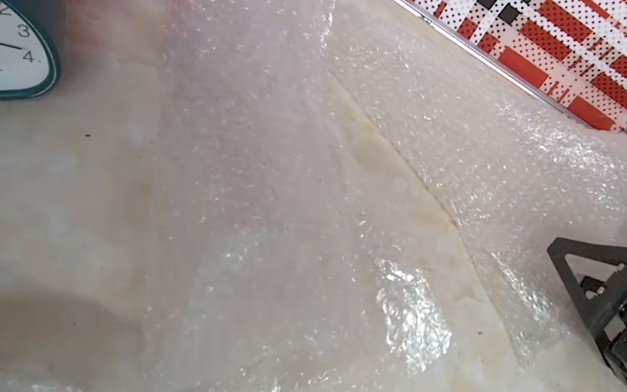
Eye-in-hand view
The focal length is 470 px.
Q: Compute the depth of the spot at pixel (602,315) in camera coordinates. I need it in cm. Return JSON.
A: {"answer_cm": 27.2}
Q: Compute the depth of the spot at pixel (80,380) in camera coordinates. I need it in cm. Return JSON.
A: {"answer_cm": 26.9}
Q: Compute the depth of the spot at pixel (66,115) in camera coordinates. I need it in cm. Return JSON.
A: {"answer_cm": 32.3}
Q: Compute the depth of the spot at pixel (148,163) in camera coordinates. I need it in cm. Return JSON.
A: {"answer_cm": 32.4}
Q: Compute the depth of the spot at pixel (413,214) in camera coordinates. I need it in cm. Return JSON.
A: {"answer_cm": 36.6}
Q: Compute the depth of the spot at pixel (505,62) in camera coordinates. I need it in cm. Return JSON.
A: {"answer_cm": 53.7}
